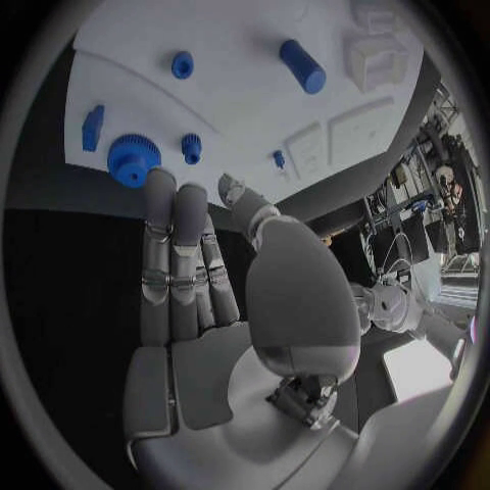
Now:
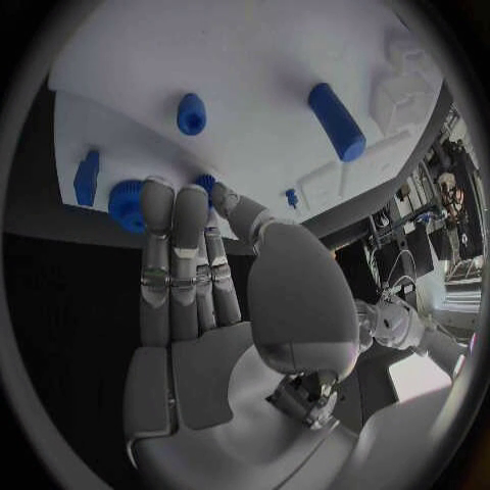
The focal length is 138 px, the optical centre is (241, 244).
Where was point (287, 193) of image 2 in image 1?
[274, 154]
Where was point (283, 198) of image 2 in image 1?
[271, 161]
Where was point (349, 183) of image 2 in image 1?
[337, 150]
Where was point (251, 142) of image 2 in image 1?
[235, 95]
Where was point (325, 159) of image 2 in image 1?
[308, 120]
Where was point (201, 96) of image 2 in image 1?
[191, 54]
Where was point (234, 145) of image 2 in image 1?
[220, 98]
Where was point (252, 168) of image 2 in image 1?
[238, 123]
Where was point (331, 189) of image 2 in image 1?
[318, 154]
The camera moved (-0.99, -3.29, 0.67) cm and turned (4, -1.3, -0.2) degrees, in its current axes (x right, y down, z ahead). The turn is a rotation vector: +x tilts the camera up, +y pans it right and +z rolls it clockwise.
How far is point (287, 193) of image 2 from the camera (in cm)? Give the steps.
Match in image 1: (274, 154)
Lens distortion: too large to triangulate
Estimated depth ≈ 16.7 cm
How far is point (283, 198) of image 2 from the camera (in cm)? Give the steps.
Match in image 1: (271, 161)
Lens distortion: too large to triangulate
Estimated depth ≈ 18.3 cm
